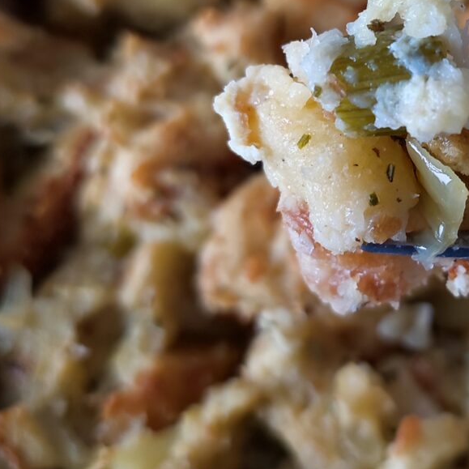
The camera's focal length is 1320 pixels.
Edge to edge, how wide is the chopped onion piece at (437,202)?
Answer: 0.5 centimeters
